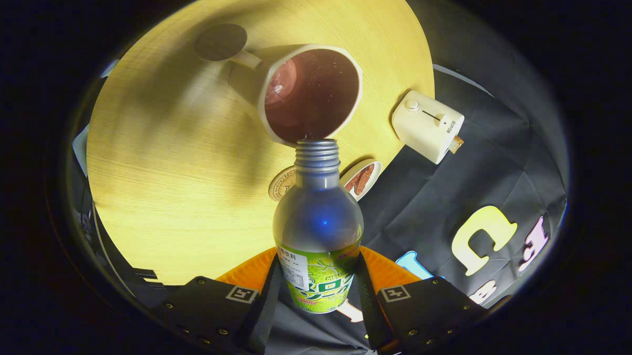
<question>Please compare the bottle at (317, 231) and the small white toaster at (426, 125) and say which is nearer to the camera.
A. the bottle B. the small white toaster</question>
<answer>A.</answer>
<question>From this vantage point, how far off is the point at (194, 198)?
A. 694 mm B. 240 mm C. 408 mm</question>
<answer>B.</answer>
<question>Depth to the round wooden worktop at (179, 174), please.
A. 341 mm B. 584 mm C. 116 mm D. 199 mm</question>
<answer>D.</answer>
